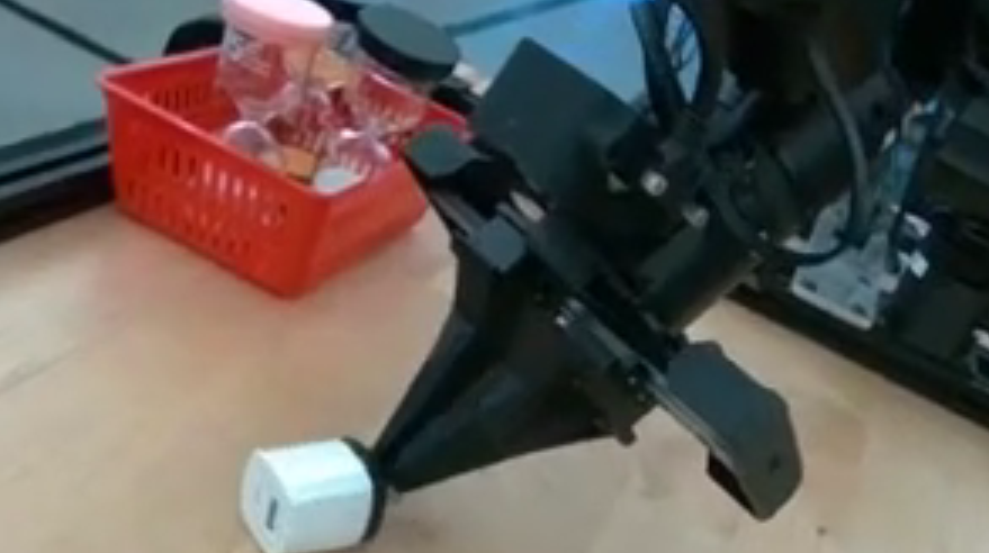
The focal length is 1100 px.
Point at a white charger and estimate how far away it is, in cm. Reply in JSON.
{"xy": [308, 493], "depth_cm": 31.8}
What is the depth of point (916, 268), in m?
0.627
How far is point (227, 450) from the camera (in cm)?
36.5
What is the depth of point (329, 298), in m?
0.467
